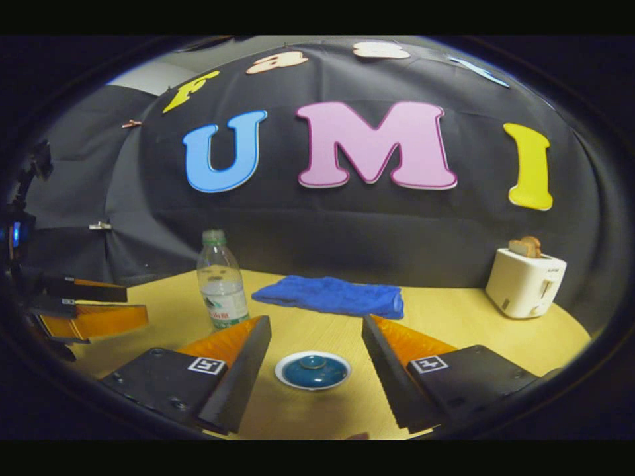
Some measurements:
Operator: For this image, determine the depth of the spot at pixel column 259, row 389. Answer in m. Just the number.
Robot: 0.197
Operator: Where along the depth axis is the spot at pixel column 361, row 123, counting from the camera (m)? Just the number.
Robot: 0.481
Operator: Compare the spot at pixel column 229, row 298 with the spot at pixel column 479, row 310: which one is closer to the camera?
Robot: spot at pixel column 229, row 298
